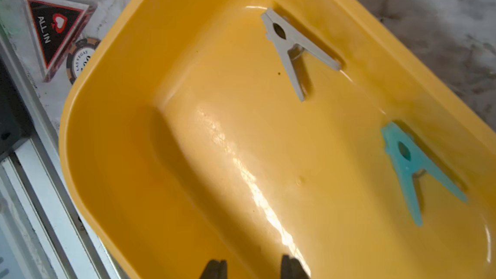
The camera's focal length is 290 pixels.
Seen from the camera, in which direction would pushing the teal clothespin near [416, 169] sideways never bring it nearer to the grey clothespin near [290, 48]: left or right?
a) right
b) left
a
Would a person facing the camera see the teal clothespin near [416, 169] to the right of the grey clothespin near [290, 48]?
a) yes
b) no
b
